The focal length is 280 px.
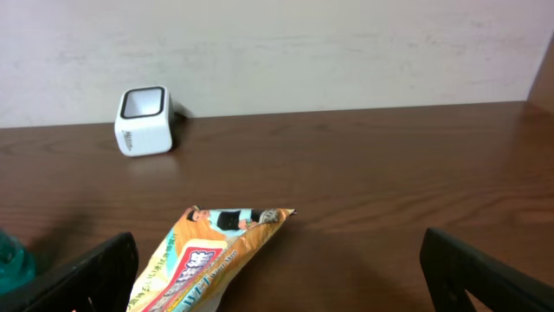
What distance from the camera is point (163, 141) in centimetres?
46.9

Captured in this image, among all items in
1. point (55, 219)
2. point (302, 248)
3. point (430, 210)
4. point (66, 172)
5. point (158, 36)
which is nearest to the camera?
point (302, 248)

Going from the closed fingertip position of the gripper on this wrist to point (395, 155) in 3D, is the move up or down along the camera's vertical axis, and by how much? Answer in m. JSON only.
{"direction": "up", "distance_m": 0.034}

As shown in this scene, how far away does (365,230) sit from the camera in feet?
1.02

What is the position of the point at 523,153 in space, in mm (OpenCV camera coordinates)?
(375, -2, 419)

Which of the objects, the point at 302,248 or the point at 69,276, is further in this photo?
the point at 302,248

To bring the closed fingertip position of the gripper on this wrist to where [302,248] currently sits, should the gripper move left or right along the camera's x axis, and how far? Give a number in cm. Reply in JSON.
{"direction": "right", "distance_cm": 3.0}

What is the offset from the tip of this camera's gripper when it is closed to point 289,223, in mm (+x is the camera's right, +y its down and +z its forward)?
(18, 44, 232)

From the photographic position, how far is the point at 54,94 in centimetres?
58.1

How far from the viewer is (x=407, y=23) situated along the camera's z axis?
0.52 m

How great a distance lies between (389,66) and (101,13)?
55.0 cm

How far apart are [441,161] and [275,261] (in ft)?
0.97

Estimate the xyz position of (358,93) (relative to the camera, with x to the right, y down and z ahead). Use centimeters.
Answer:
(17.6, -12.9, 58.6)

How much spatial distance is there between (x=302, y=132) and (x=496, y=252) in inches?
13.05

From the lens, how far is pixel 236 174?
0.42m

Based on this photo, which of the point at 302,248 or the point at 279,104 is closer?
the point at 302,248

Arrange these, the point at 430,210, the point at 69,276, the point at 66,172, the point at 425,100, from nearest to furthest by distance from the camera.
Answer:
the point at 69,276, the point at 430,210, the point at 66,172, the point at 425,100

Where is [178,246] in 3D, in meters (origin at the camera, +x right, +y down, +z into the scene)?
(-0.088, 0.084, 0.258)

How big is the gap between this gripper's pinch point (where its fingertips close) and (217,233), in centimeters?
17.1

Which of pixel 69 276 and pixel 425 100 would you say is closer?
pixel 69 276

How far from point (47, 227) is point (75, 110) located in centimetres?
34.7

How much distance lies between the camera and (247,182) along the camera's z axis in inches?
15.77

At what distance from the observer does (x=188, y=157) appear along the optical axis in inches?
18.57

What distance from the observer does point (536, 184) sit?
1.169 feet

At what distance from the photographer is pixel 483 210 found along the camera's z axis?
0.32 metres

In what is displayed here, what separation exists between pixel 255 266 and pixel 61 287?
0.23 meters

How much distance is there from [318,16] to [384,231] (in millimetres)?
396
